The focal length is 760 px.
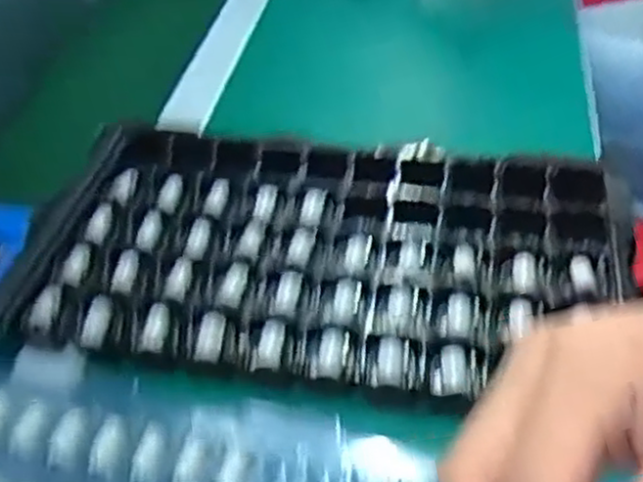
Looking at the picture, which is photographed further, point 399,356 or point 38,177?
point 38,177

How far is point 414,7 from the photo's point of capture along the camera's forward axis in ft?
2.73

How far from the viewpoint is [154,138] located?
542 mm

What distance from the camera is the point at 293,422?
0.36 meters

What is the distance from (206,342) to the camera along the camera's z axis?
413 mm

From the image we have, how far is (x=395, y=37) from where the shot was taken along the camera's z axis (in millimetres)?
870

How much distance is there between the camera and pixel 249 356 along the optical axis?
407 millimetres

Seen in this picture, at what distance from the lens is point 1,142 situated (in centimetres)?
96.8

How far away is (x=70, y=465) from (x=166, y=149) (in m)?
0.27

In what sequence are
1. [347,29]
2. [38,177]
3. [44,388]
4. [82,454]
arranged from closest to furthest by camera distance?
1. [82,454]
2. [44,388]
3. [347,29]
4. [38,177]

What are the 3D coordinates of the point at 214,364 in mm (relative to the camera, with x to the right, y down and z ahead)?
(-57, 66, 405)

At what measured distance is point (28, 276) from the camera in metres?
0.44

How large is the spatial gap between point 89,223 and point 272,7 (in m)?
0.37

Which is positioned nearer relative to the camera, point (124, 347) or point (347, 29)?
point (124, 347)

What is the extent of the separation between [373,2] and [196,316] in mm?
497

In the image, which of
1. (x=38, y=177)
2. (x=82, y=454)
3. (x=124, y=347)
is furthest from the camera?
(x=38, y=177)

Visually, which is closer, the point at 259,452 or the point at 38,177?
the point at 259,452

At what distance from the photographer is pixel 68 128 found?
996mm

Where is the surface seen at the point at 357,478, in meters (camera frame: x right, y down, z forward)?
(0.016, 0.105, 0.334)

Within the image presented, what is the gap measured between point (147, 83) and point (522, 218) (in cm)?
64.4

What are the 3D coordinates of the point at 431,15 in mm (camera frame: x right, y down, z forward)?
(121, -249, 849)

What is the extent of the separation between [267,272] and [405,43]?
0.52 m

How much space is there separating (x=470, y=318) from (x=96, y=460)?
0.20m
